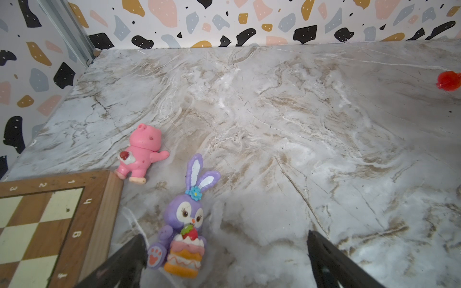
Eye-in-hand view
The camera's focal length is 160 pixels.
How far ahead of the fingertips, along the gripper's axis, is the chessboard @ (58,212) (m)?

0.042

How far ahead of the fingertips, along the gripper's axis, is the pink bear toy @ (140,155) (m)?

0.097

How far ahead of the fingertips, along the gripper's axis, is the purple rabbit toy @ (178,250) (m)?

0.014

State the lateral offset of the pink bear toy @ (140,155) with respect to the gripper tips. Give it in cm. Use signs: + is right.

-9.8

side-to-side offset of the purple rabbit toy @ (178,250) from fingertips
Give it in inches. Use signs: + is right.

-1.4

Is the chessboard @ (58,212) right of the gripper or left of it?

left

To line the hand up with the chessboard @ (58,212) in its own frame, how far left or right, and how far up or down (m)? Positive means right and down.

(-0.149, 0.022)

